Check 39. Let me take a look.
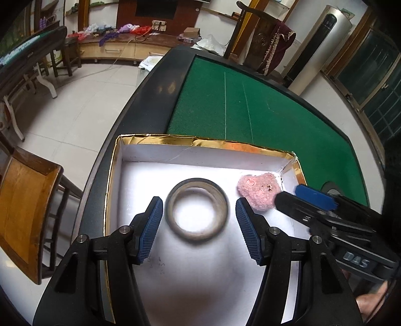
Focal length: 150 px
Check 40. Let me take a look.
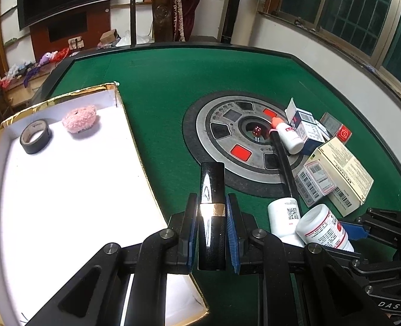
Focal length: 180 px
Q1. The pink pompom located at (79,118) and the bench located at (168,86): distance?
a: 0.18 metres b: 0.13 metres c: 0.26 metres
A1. a

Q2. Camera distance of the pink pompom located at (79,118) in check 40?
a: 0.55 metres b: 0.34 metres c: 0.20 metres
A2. c

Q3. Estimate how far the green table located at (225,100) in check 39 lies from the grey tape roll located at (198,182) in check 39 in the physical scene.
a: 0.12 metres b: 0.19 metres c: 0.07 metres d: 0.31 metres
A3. b

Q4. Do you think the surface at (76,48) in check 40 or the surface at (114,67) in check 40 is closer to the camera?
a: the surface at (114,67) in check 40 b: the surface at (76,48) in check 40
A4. a

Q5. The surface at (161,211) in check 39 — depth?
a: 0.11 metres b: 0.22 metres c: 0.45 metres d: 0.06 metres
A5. a

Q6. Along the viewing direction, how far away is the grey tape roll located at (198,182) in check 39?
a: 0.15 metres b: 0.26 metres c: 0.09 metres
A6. a

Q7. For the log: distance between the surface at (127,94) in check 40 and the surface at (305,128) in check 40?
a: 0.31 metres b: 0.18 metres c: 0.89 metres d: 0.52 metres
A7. a

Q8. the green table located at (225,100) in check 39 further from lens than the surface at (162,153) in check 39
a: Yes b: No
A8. a

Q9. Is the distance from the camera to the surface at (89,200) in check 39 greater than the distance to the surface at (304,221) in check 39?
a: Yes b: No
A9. a

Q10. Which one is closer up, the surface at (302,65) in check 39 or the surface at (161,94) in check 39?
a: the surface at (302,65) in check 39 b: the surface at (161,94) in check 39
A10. b

